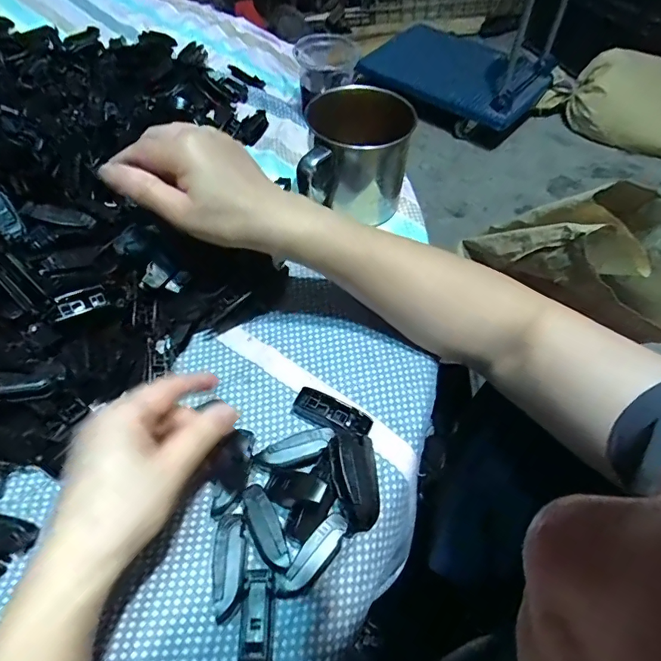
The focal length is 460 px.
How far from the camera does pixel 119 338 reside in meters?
0.327

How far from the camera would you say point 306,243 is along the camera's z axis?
0.304 meters

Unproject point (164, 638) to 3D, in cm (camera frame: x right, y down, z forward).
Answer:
(-9.2, 17.0, 25.5)

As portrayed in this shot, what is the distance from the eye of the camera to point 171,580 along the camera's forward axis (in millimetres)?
270

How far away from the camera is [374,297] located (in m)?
0.336

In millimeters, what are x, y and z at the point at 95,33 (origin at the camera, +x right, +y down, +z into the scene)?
(-325, -411, 638)

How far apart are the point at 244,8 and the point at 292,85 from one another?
2179mm

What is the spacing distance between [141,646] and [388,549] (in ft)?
0.485

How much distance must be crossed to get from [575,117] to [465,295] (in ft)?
6.748

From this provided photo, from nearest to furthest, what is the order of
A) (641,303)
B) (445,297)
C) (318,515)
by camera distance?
(318,515) < (445,297) < (641,303)

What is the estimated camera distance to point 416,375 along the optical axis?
13.72 inches

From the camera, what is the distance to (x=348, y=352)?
1.174 ft

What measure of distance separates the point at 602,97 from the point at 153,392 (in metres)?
2.299

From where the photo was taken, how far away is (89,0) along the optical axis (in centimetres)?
70.5

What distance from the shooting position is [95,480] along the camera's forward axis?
213 millimetres

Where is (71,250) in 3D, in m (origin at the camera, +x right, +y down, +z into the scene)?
(-0.186, -0.057, 0.331)

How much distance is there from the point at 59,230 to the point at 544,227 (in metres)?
0.810

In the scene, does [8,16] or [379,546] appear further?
[8,16]

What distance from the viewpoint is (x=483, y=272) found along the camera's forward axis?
34.0 centimetres

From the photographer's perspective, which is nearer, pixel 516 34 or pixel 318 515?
pixel 318 515

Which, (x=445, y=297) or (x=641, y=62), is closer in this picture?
(x=445, y=297)

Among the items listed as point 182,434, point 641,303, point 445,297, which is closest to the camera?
point 182,434

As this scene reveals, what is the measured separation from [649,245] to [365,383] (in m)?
0.701
